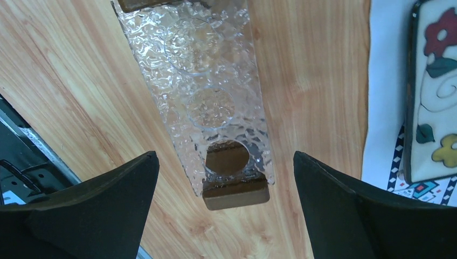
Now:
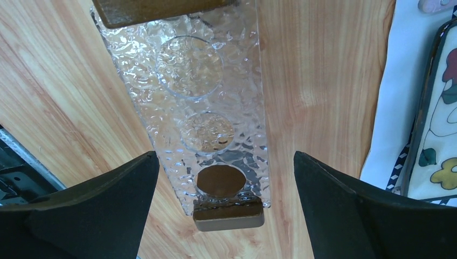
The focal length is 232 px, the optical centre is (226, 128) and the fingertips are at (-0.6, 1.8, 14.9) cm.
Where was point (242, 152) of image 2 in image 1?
[243, 126]
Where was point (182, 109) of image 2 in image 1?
[188, 85]
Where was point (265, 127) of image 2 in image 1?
[263, 107]
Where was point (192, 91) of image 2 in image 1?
[195, 68]
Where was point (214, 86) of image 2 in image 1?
[214, 62]
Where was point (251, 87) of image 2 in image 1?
[246, 61]
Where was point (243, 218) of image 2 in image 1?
[249, 193]
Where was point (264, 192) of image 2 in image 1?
[267, 167]
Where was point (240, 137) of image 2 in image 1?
[240, 110]
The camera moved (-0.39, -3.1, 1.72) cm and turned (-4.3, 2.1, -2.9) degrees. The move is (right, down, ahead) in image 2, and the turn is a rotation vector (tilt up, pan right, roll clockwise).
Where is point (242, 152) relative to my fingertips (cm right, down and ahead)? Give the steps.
In image 1: (243, 126)
Lens distortion: small
Corrected for the turn = (243, 126) rotated by (4.3, -2.1, 2.9) degrees = (235, 109)
Disparity in y = 109 - 152 = -43 px
Pixels from centre = 109 - 128 = -19 px
Depth = (focal length * move down - pixels from centre * move ahead) / disparity = (232 * (-3.1) - (-19) * 1.72) / (-43) = (-719.2 - (-32.68)) / (-43) = -686.52 / (-43) = 16.0 cm
Right of the camera = (x - centre x) * depth / focal length = (242 - 226) * 16.0 / 232 = 1.1 cm
Down from the camera = (y - centre y) * depth / focal length = (152 - 128) * 16.0 / 232 = 1.7 cm
From the fingertips = (right, down, depth) - fingertips = (1.1, 1.7, 16.0) - (-0.6, 1.8, 14.9) = (1.7, -0.1, 1.1) cm
If I closed now, would that point be between the fingertips? maybe
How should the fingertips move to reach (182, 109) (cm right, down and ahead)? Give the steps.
In image 1: (188, 85)
Lens distortion: small
Corrected for the turn = (188, 85) rotated by (4.3, -2.1, 2.9) degrees = (181, 64)
Disparity in y = 64 - 109 = -45 px
Pixels from centre = 64 - 128 = -64 px
Depth = (focal length * move down - pixels from centre * move ahead) / disparity = (232 * (-3.1) - (-64) * 1.72) / (-45) = (-719.2 - (-110.08)) / (-45) = -609.12 / (-45) = 13.5 cm
Right of the camera = (x - centre x) * depth / focal length = (182 - 226) * 13.5 / 232 = -2.6 cm
Down from the camera = (y - centre y) * depth / focal length = (109 - 128) * 13.5 / 232 = -1.1 cm
From the fingertips = (right, down, depth) - fingertips = (-2.6, -1.1, 13.5) - (-0.6, 1.8, 14.9) = (-2.0, -2.9, -1.4) cm
If I closed now, would that point be between the fingertips? no
